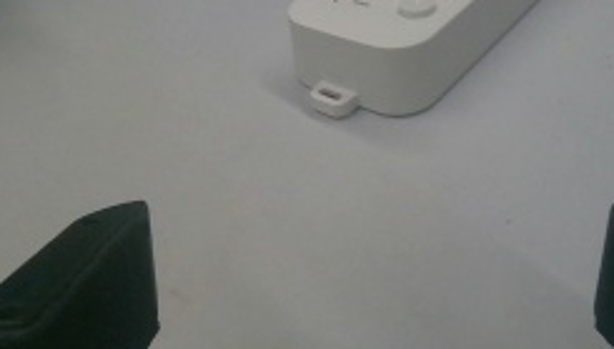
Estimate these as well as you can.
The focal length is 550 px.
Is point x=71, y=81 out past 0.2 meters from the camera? yep
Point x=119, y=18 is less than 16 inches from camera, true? yep
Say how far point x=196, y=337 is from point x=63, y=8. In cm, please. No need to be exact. 26 centimeters
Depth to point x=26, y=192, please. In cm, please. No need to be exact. 21 centimeters
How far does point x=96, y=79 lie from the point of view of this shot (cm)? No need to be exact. 27 centimeters
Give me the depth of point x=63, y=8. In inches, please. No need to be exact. 13 inches
